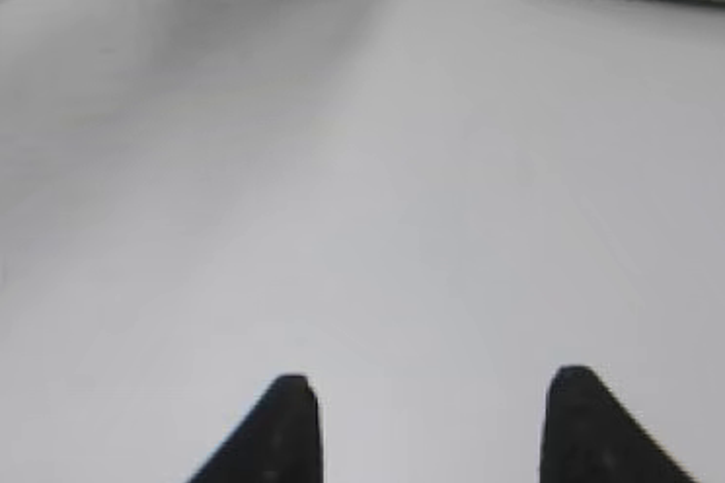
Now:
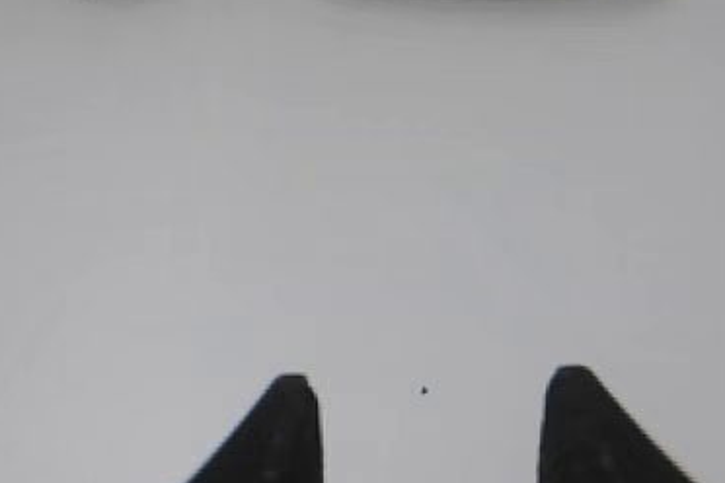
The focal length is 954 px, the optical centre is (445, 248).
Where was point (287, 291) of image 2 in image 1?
[442, 278]
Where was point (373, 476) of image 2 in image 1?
[499, 477]
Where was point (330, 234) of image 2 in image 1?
[492, 229]
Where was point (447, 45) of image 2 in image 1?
[638, 55]
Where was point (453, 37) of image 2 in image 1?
[645, 48]
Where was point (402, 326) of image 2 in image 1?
[550, 332]
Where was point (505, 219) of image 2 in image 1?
[672, 241]
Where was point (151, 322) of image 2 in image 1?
[309, 286]
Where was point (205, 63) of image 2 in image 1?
[396, 42]
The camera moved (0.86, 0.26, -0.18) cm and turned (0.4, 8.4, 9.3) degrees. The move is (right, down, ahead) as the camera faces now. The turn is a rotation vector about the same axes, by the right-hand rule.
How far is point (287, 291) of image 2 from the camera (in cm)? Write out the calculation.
In image 1: (442, 278)
Lens distortion: small
Without the rotation = (442, 278) rotated by (-0.4, -8.4, -9.3) degrees = (307, 297)
Shift in x = 307 - 287 = 20 px
Pixels from centre = 307 - 445 = -138 px
Depth = (focal length * move right - pixels from centre * move ahead) / shift = (954 * 0.86 - (-138) * (-0.18)) / 20 = (820.44 - 24.84) / 20 = 795.6 / 20 = 39.8 cm
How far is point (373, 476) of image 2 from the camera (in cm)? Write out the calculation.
In image 1: (499, 477)
Lens distortion: small
Without the rotation = (499, 477) rotated by (-0.4, -8.4, -9.3) degrees = (396, 484)
Shift in x = 396 - 373 = 23 px
Pixels from centre = 396 - 445 = -49 px
Depth = (focal length * move right - pixels from centre * move ahead) / shift = (954 * 0.86 - (-49) * (-0.18)) / 23 = (820.44 - 8.82) / 23 = 811.62 / 23 = 35.3 cm
